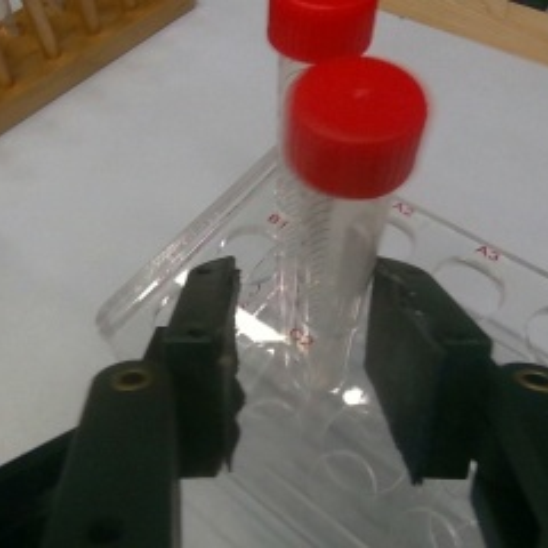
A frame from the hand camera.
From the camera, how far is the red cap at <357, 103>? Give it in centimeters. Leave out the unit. 7.0
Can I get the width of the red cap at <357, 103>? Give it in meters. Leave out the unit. 0.020
